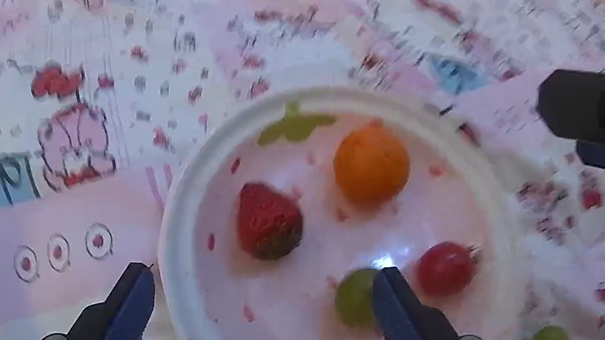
(1) Suppose the strawberry at x=267, y=216 got nudged directly toward the red tomato at x=445, y=270. Would it move to the left or right in the image?
Solution: Right
(2) From the camera's angle, does the red tomato at x=445, y=270 head right if it's pushed at the green fruit at x=353, y=294?
Solution: No
(3) Sorting by position in the frame with the highest in the image listed first, which of the red tomato at x=445, y=270 or the strawberry at x=267, y=216 comes first?
Solution: The strawberry
